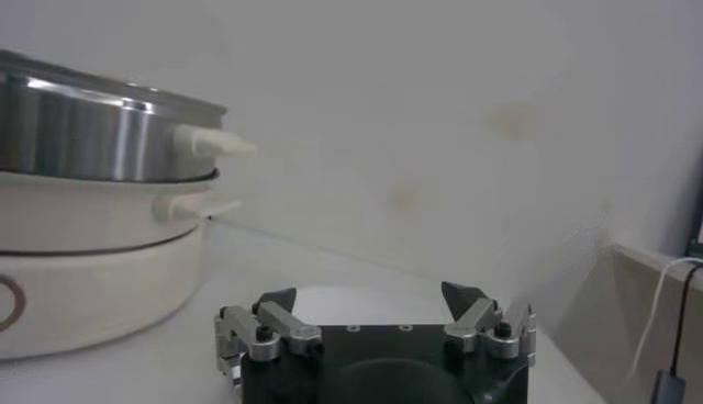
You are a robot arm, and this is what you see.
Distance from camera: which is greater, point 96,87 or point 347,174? point 347,174
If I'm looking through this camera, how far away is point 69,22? 693 mm
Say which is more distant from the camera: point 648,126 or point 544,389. point 648,126
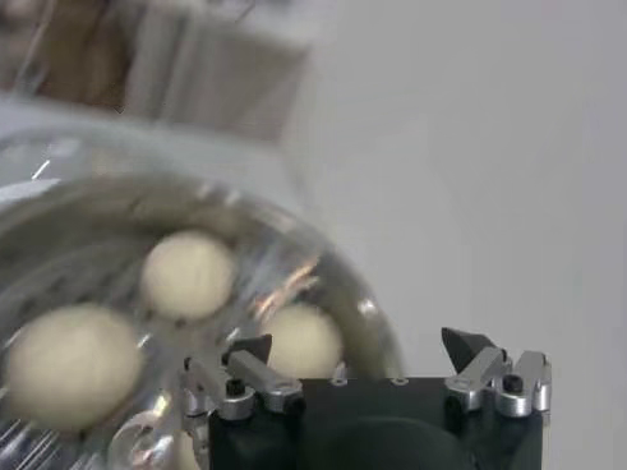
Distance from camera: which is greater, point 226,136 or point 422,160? point 226,136
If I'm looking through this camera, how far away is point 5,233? 274 mm
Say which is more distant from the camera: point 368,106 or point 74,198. point 368,106
